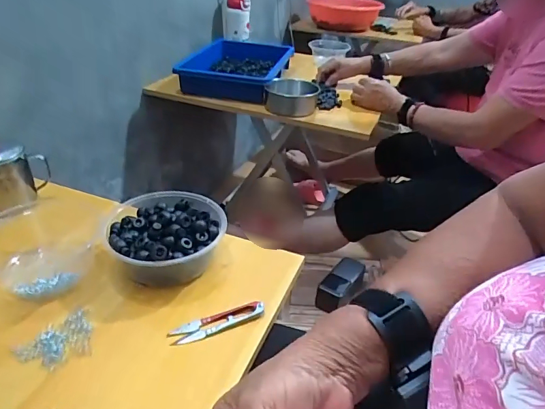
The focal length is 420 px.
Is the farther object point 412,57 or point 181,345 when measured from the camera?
point 412,57

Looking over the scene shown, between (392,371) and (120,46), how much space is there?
90.4 cm

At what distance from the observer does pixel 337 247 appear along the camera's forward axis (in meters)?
1.158

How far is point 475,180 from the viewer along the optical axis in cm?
98.5

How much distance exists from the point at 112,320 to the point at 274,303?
0.175 metres

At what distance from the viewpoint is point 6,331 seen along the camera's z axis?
423 millimetres

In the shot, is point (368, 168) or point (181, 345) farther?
point (368, 168)

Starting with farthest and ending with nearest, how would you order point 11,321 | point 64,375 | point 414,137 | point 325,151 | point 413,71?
point 325,151
point 414,137
point 413,71
point 11,321
point 64,375

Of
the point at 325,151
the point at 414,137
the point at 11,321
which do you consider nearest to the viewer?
the point at 11,321

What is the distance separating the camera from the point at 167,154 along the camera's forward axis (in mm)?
1456

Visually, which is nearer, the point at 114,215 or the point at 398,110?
the point at 114,215

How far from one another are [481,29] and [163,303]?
995mm

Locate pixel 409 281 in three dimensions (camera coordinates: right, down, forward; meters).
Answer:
(0.102, 0.058, 0.314)

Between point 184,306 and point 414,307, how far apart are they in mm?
260

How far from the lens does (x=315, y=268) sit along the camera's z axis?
0.949m

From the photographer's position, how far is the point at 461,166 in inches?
38.96

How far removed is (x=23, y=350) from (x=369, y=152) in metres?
1.307

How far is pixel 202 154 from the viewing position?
1532mm

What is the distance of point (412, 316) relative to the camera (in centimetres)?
29.5

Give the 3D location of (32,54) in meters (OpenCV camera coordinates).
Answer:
(-0.406, -0.253, 0.708)

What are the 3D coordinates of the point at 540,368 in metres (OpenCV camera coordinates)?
(0.106, 0.065, 0.166)

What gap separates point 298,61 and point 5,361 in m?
1.200

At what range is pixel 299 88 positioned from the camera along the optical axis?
1017 millimetres
